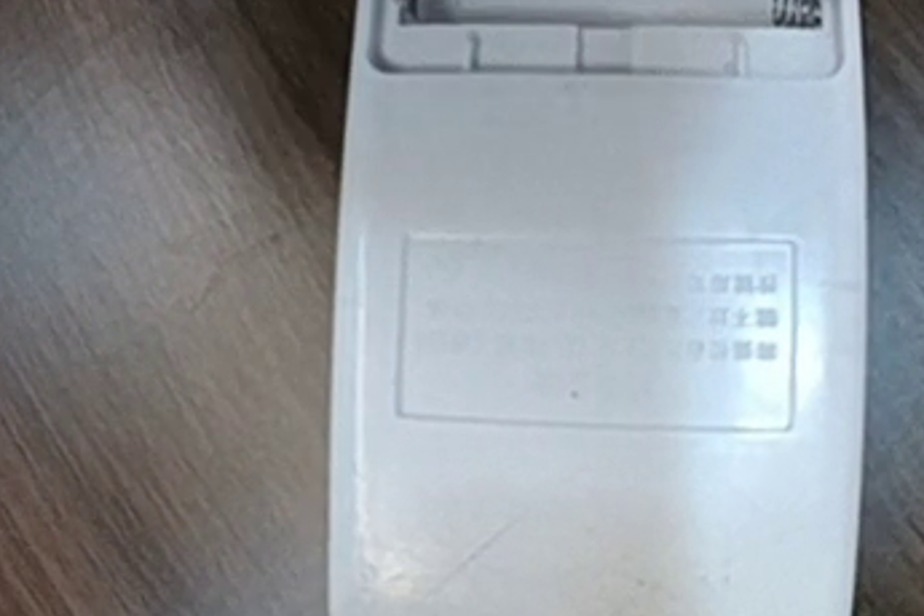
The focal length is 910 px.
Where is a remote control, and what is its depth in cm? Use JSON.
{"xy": [603, 413], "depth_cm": 8.4}
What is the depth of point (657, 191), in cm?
8.7
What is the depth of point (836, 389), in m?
0.083
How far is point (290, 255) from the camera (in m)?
0.108
